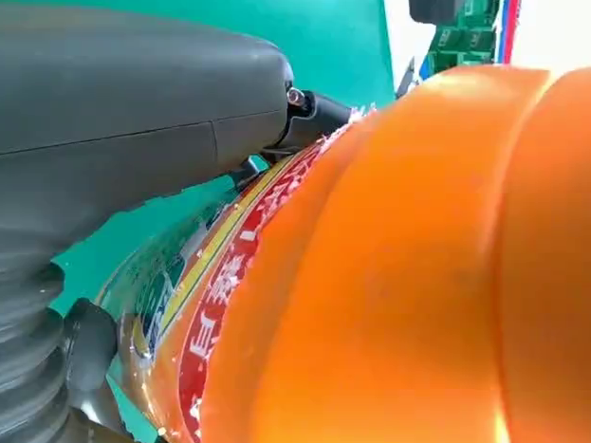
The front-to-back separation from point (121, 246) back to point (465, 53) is 89 in.
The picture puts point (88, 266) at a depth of 13 in.
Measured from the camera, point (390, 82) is 34 in away.
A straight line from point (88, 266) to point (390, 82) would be 29 in long.
